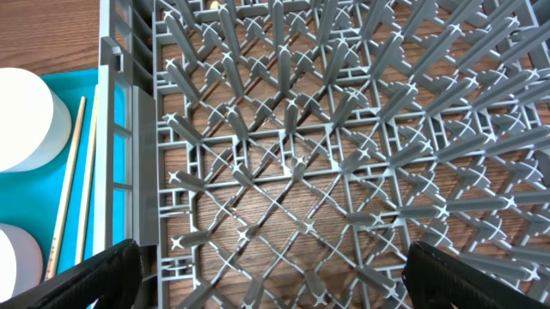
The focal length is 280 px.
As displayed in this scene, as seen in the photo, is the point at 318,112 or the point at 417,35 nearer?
the point at 318,112

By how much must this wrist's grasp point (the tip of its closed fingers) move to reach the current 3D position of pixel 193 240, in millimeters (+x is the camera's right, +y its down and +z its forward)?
(-68, 41, 147)

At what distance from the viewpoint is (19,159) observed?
0.932 ft

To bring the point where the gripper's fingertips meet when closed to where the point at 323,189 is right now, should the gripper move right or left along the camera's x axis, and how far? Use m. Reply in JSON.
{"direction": "right", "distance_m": 0.056}

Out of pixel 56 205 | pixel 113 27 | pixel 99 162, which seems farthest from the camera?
pixel 56 205

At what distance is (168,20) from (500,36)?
32.1cm

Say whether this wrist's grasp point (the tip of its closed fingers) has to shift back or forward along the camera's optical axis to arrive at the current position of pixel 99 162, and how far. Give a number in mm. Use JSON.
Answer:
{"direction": "forward", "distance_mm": 131}

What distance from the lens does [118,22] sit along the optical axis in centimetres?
27.6

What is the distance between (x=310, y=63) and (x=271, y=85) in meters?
0.054

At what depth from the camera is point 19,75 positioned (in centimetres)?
30.5

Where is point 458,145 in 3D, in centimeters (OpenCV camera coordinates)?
(17.5, -0.7, 26.0)

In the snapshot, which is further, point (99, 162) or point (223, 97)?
point (223, 97)

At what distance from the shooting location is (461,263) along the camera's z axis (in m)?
0.074

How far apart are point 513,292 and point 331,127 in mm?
258

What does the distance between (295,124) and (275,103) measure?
0.060 meters

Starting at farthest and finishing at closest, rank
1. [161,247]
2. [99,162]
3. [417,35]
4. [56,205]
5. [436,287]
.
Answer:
1. [417,35]
2. [56,205]
3. [161,247]
4. [99,162]
5. [436,287]

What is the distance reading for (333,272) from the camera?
0.954 ft

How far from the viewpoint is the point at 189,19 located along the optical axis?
33.9 centimetres

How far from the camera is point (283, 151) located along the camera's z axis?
30.8 cm

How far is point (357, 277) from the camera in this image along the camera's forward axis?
0.274 meters

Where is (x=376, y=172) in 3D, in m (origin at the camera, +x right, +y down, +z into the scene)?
(0.115, 0.022, 0.307)

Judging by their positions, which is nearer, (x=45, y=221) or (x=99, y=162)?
(x=99, y=162)

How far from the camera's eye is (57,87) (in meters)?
0.349

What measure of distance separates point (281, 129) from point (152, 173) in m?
0.147

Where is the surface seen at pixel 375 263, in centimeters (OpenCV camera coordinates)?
(10.7, 11.4, 28.6)

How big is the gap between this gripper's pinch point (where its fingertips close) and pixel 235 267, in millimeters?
200

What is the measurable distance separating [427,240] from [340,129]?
0.145 metres
